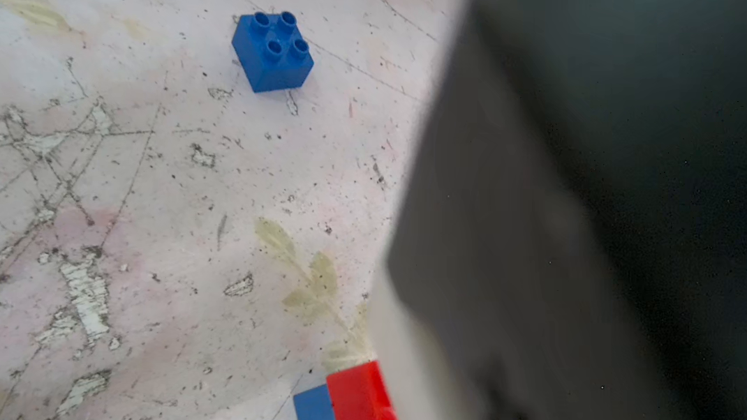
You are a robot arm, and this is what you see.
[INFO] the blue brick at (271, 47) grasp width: 1.4 inches
